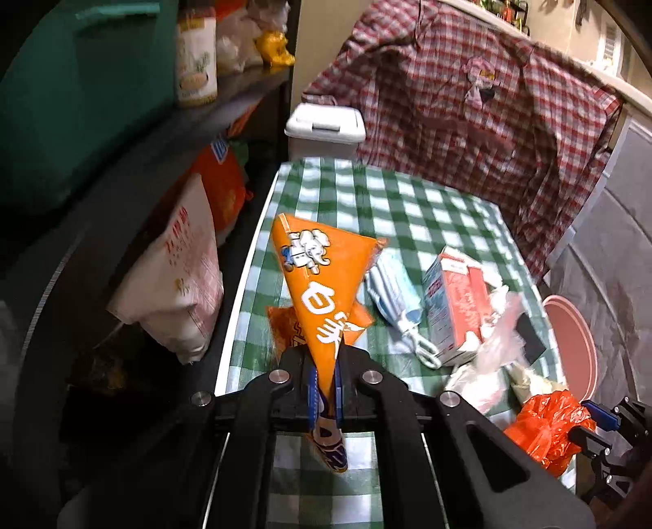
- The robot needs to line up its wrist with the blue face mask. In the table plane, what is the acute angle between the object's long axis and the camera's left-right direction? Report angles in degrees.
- 72°
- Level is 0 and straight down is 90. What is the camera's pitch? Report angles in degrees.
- 51°
